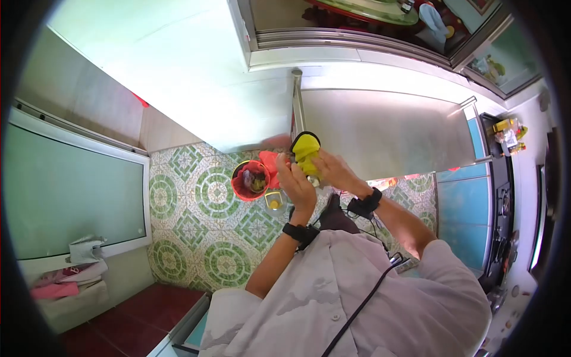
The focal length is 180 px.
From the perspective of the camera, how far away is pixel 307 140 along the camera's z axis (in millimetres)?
458

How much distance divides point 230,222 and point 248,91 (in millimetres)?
1081

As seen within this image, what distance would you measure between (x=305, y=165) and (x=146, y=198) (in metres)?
1.637

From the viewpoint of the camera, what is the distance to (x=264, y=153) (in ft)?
3.640

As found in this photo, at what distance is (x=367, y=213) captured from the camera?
1.337 feet

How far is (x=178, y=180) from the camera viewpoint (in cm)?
141.9

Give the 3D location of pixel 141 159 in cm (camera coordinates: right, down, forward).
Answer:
(-133.6, -13.8, 135.9)

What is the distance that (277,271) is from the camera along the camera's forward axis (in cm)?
35.1

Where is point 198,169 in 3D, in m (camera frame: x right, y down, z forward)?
(-0.696, -0.035, 1.418)

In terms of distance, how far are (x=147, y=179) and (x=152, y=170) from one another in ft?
0.355

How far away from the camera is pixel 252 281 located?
1.132 feet

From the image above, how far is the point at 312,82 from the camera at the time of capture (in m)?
0.560

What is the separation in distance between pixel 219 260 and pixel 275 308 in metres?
1.319

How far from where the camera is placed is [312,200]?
16.44 inches

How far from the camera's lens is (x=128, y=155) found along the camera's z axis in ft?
3.998

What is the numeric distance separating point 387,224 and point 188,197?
147.4 centimetres

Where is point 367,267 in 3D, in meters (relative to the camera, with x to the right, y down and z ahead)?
(0.144, 0.157, 0.252)

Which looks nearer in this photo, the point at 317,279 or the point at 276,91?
the point at 317,279

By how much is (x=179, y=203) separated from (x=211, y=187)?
1.141 ft
